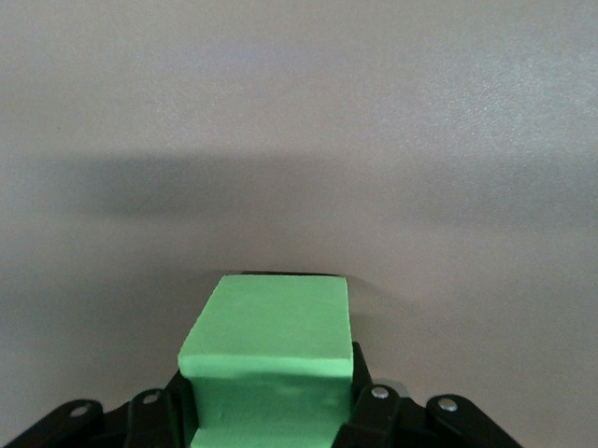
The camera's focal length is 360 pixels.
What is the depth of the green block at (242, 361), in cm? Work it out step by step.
Actual span ~ 5.7 cm
Edges: (178, 361), (352, 361)
Span in the image = 352 - 178 = 174 px
Distance = focal length * actual span / span in the image = 360 * 5.7 / 174 = 11.8 cm
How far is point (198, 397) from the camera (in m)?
0.12
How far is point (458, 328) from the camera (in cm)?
17.6
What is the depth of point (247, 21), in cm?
15.8
